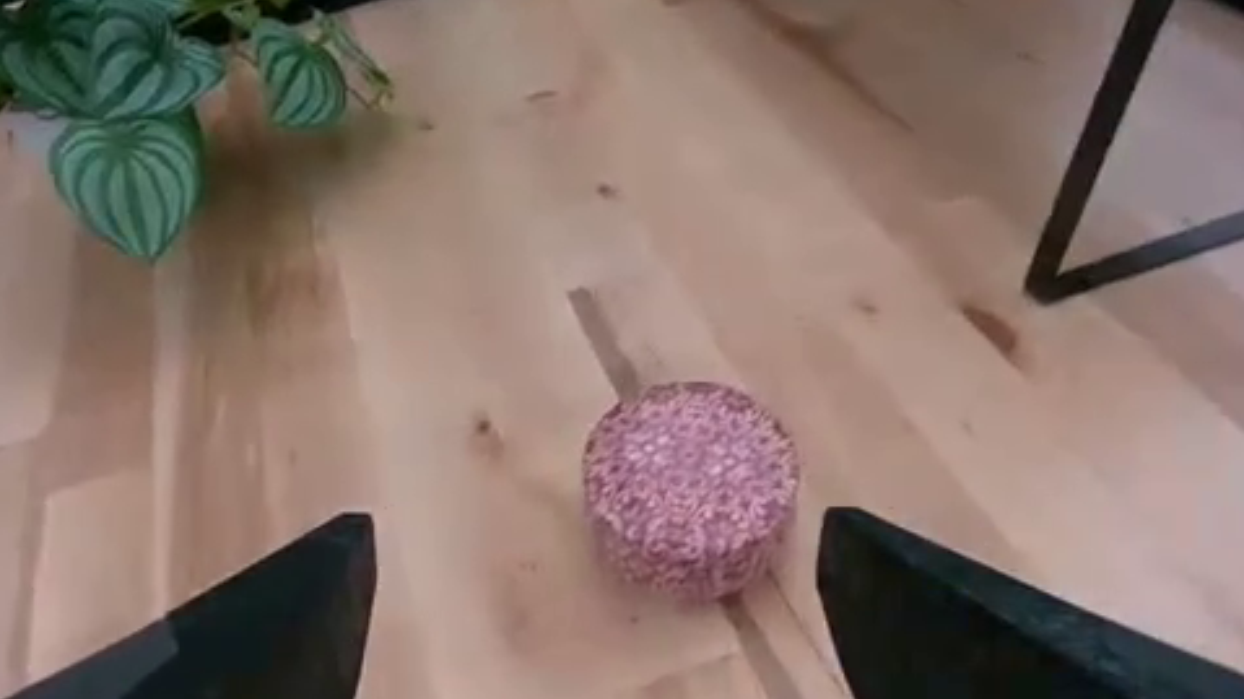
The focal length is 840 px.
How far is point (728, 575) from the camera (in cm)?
23.5
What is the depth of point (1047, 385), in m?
0.28
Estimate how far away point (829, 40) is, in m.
0.44
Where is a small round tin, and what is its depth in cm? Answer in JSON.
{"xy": [692, 487], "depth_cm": 23.6}
